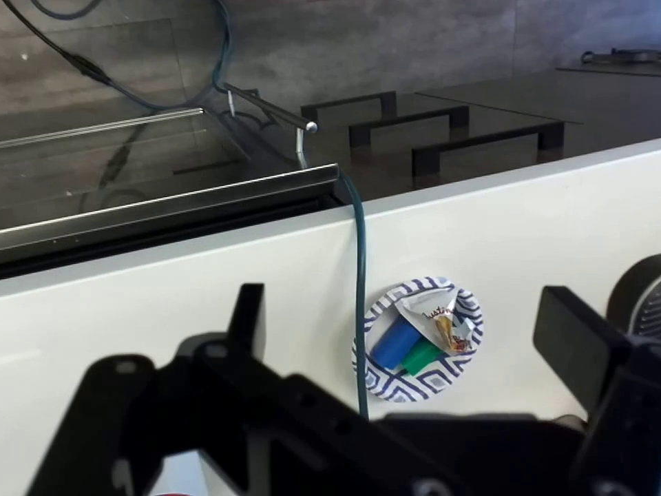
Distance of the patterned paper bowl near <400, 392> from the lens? The patterned paper bowl near <400, 392> sits about 559 millimetres away.
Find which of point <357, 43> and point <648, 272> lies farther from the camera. Point <357, 43>, it's more distant.
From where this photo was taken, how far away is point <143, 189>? Roughly 557 millimetres.
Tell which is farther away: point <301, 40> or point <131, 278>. I think point <301, 40>.
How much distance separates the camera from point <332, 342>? About 539 millimetres.
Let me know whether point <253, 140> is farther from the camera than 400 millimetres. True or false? true
